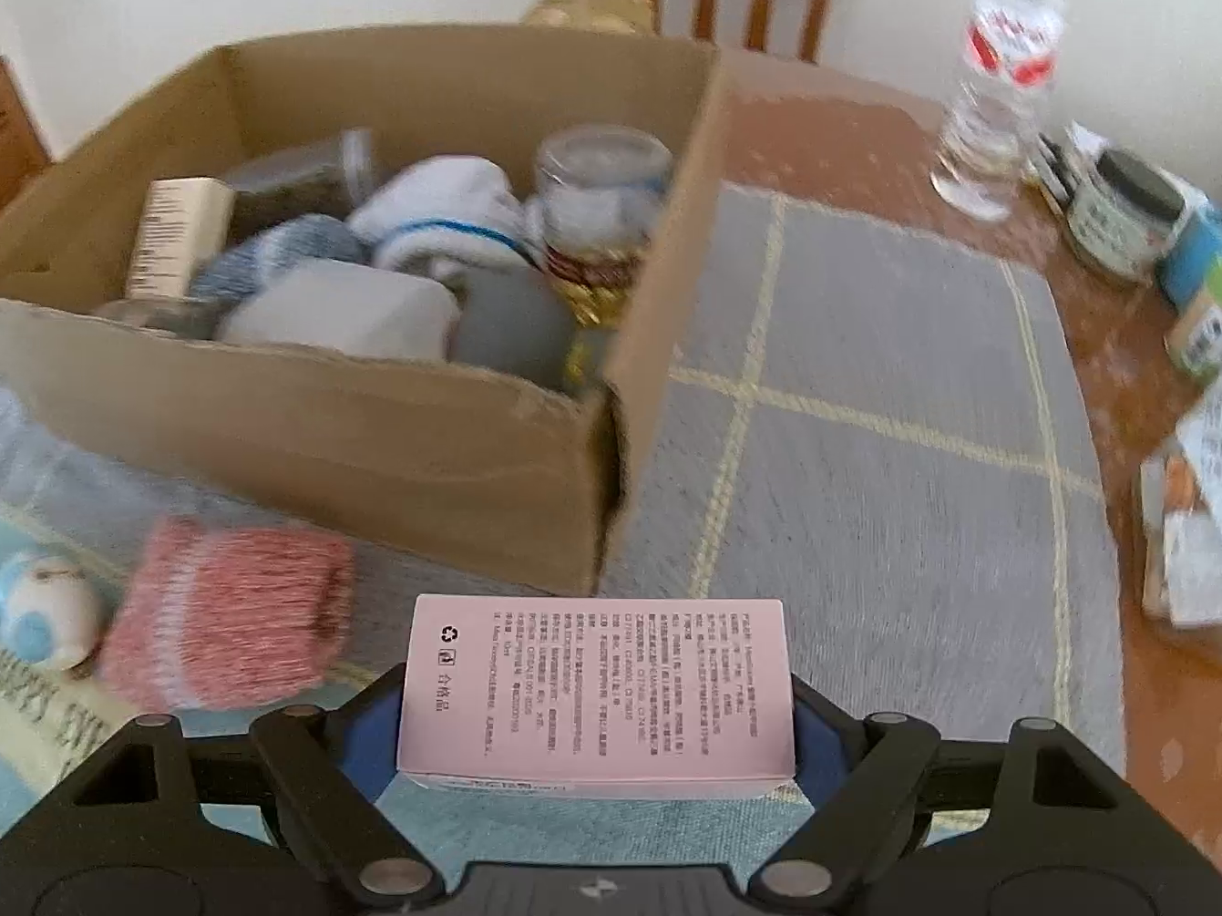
> How big is the pink printed box along its longest side?
Options: 12.7 centimetres | 6.8 centimetres
6.8 centimetres
> how far is the pink printed box @ (599, 692) from the pink sock @ (230, 619) in real life
Options: 12.5 centimetres | 1.8 centimetres | 3.5 centimetres | 6.6 centimetres
12.5 centimetres
> Any idea how wide the pink printed box is?
Options: 5.8 centimetres | 3.5 centimetres | 9.8 centimetres | 2.1 centimetres
3.5 centimetres
> Can you tell me which is farther away, the pink sock or the dark-lidded jar?
Options: the pink sock | the dark-lidded jar
the dark-lidded jar
> what depth is the ball at
Options: 12.0 centimetres | 24.7 centimetres | 35.3 centimetres | 17.2 centimetres
17.2 centimetres
